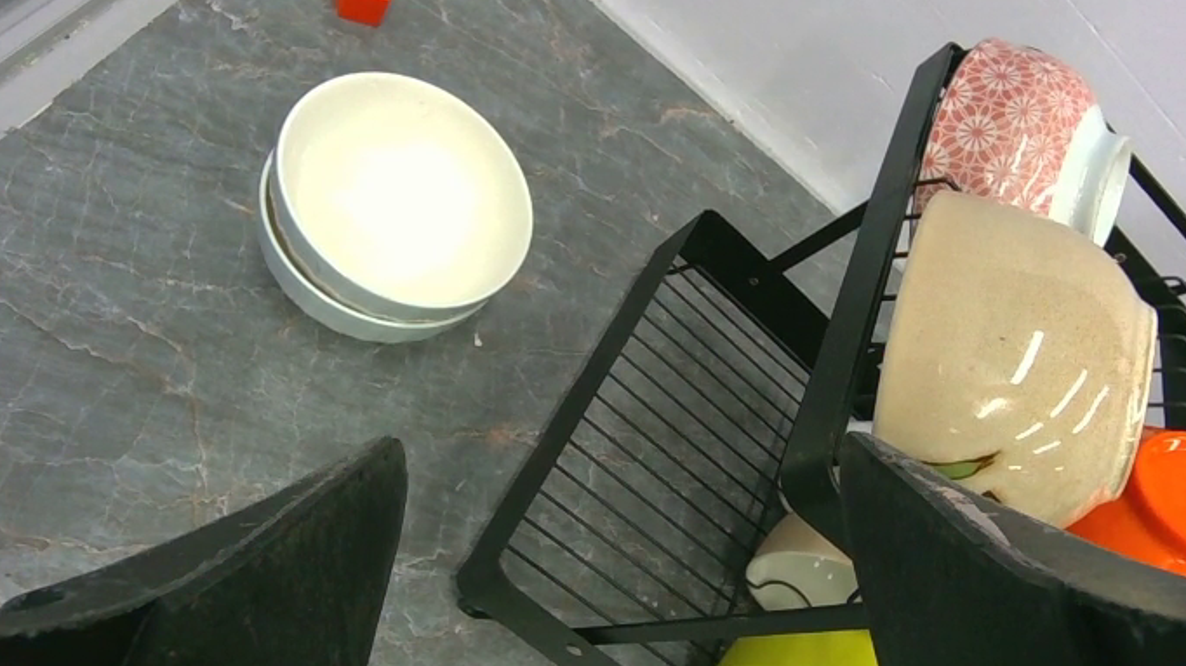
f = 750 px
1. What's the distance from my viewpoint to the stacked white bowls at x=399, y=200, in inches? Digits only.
14
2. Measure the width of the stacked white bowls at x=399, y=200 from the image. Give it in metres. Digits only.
0.11
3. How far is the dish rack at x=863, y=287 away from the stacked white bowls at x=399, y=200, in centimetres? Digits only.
21
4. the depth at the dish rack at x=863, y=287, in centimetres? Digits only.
24
